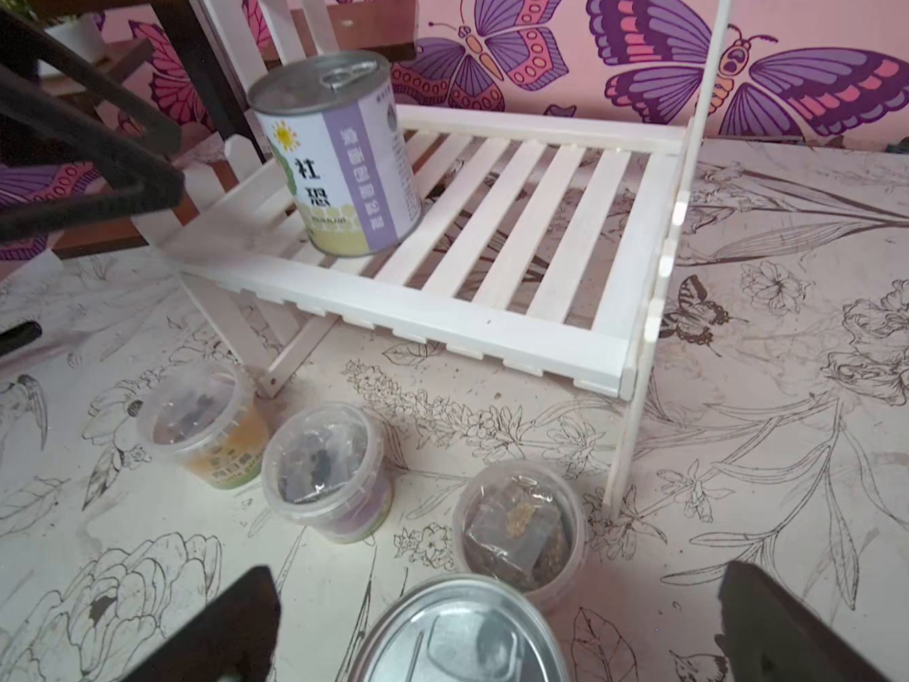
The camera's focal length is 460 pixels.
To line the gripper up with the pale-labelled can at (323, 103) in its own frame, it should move 8.7 centimetres to the left and 8.0 centimetres up.
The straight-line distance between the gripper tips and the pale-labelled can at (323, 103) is 21.5 centimetres.
